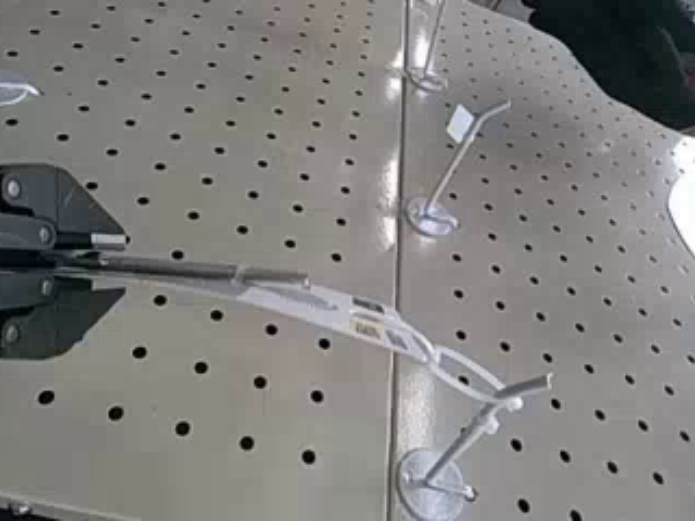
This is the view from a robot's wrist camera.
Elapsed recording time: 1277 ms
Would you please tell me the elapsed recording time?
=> 1277 ms
Straight-line distance, the point at (531, 359) to the pegboard near (226, 131)? Roughly is fine.
=> 24 centimetres
How far off is the pegboard near (226, 131) from whoever took this picture? Roughly is fine.
=> 31 centimetres
Distance from the point at (639, 170) to the point at (539, 359)? Roughly is fine.
=> 28 centimetres
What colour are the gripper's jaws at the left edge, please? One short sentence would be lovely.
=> The gripper's jaws are black.
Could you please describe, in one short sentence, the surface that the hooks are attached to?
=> The hooks are attached to a pale panel surface full of small round holes.
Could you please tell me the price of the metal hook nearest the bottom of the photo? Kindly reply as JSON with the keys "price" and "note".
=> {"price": null, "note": "The photo can't show what the hook costs, so I can't tell."}
Report the depth value at the point at (639, 170). Roughly is fine.
=> 47 centimetres
